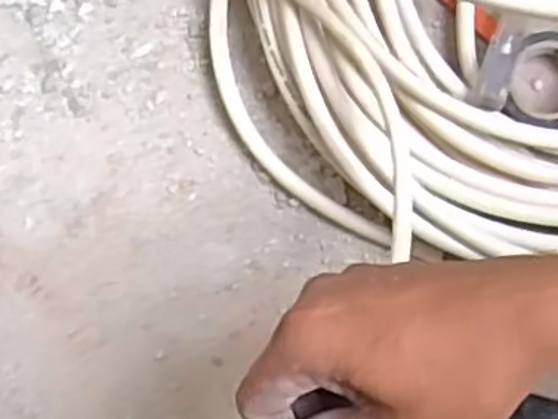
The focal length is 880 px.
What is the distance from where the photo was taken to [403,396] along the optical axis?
0.304 metres

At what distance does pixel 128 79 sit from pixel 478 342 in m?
0.319

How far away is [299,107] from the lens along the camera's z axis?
0.484 metres

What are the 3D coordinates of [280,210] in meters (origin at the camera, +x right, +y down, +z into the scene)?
(0.001, 0.001, 0.519)

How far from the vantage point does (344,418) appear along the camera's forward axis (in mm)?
336

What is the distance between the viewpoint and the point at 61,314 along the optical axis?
1.764 ft

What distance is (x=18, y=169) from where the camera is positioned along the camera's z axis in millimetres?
548

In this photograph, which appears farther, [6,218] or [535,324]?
[6,218]

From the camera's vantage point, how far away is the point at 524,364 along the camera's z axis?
0.290m

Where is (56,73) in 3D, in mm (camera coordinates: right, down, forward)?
(-135, -83, 547)

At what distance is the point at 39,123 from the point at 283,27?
0.171 metres

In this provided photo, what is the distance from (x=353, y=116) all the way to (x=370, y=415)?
19.7 cm

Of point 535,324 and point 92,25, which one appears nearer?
point 535,324

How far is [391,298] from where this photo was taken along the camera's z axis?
0.313m

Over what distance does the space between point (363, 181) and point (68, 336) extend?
0.663ft

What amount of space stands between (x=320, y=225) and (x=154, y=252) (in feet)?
0.328

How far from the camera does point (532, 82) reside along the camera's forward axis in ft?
1.639

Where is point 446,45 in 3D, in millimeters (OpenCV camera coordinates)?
(96, -94, 500)

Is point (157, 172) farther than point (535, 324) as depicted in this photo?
Yes

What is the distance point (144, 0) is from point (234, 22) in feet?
0.208

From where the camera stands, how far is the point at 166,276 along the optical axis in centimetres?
52.8
